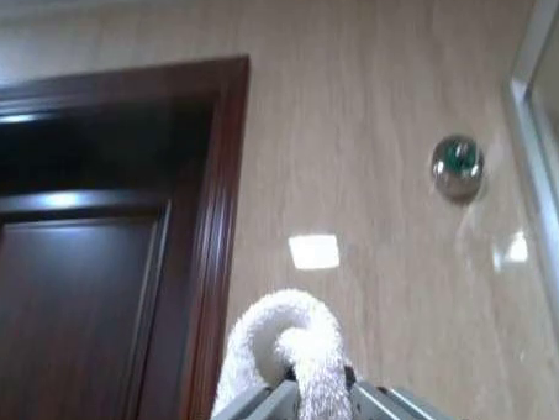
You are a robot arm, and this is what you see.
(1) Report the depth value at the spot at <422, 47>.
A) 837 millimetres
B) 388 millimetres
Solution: A) 837 millimetres
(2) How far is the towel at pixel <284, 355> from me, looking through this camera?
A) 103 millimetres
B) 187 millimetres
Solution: B) 187 millimetres
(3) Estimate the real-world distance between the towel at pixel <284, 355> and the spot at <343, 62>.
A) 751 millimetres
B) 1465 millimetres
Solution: A) 751 millimetres
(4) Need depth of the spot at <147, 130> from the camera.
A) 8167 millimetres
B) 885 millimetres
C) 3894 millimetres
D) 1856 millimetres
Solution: B) 885 millimetres
